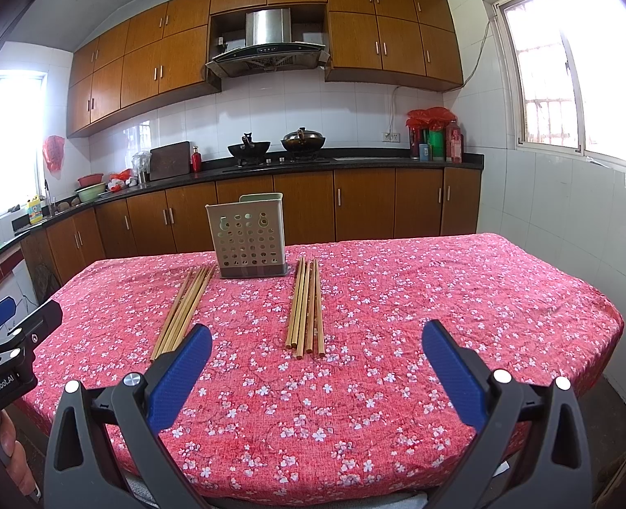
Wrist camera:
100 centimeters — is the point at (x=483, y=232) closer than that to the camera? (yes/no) No.
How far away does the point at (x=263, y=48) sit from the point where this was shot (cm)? In this image, the depth of the point at (x=263, y=48) is roughly 126.6 centimeters.
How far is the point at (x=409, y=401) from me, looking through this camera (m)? In camera coordinates, the point at (x=409, y=401) has a depth of 0.203 meters.
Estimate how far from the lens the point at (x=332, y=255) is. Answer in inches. In this image, the depth of the point at (x=332, y=255) is roughly 21.3 inches.
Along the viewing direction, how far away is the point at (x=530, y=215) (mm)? From the lens, the point at (x=530, y=215) is about 1127 millimeters away.
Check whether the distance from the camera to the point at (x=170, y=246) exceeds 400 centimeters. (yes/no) No.
